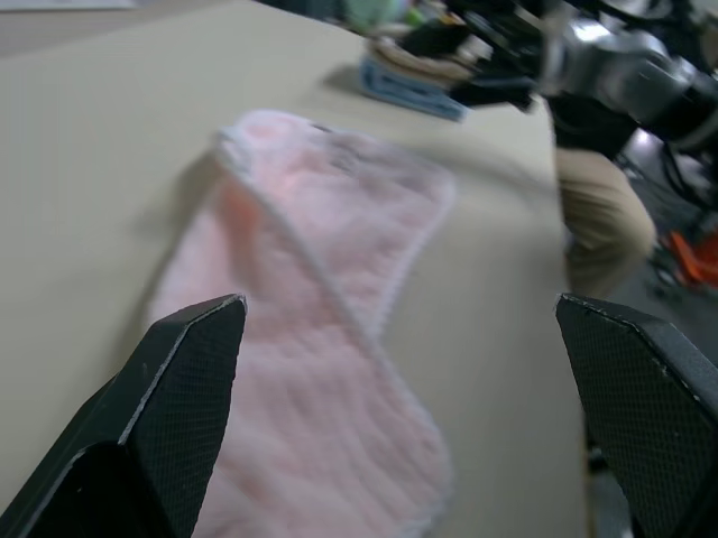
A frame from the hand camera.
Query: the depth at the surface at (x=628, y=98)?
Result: The distance from the camera to the surface at (x=628, y=98) is 38.6 cm.
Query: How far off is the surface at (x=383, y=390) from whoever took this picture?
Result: The depth of the surface at (x=383, y=390) is 23.4 cm.
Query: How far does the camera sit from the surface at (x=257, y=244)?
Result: The camera's distance to the surface at (x=257, y=244) comes out to 26.8 cm.
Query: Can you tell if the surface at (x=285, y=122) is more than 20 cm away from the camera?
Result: Yep.
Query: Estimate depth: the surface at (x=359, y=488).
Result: The surface at (x=359, y=488) lies at roughly 19.4 cm from the camera.
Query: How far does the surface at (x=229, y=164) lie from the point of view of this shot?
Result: Measured from the camera, the surface at (x=229, y=164) is 28.3 cm away.
